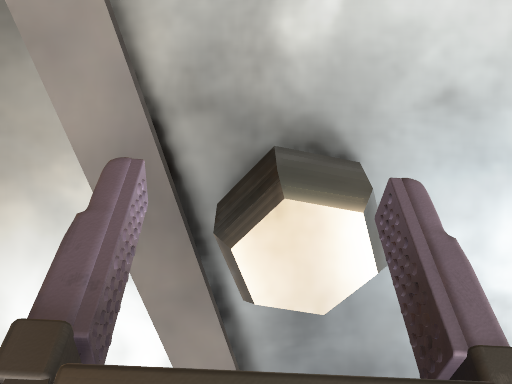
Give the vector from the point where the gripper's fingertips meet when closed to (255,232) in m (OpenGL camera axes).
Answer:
(-0.003, -0.015, -0.026)

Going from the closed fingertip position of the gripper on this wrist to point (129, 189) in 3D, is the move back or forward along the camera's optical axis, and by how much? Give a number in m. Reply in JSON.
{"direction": "back", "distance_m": 0.018}

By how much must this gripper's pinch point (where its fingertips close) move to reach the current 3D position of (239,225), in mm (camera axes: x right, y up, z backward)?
(-9, -13, -29)

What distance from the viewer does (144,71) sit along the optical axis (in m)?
0.16

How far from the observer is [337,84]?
0.16m

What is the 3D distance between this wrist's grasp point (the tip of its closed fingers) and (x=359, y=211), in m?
0.04

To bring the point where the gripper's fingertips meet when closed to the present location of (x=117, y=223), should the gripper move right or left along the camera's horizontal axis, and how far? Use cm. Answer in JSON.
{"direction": "left", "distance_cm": 3.5}

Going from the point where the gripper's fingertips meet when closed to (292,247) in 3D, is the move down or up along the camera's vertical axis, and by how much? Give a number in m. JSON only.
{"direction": "down", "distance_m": 0.021}

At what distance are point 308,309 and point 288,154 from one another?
6.1cm

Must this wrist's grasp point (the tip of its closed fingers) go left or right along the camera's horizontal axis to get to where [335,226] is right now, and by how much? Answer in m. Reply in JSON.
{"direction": "right", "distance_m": 0.025}

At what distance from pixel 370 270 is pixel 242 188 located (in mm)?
57

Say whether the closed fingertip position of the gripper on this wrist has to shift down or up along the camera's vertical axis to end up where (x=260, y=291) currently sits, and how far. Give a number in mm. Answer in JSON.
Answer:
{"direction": "down", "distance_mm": 39}

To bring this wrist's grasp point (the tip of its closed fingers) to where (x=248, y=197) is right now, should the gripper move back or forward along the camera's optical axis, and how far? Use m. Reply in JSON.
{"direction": "forward", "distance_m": 0.029}

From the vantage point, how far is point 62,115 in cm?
15.6

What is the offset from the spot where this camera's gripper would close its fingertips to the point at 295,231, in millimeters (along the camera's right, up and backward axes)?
(11, -15, -26)

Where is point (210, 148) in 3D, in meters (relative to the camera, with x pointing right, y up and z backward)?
(-0.018, 0.017, -0.173)

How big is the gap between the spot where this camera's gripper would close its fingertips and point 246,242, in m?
0.03

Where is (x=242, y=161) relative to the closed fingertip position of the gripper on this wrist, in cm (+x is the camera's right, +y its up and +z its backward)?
(-0.8, 1.1, -4.6)

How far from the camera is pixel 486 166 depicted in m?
0.18

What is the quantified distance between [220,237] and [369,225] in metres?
0.05
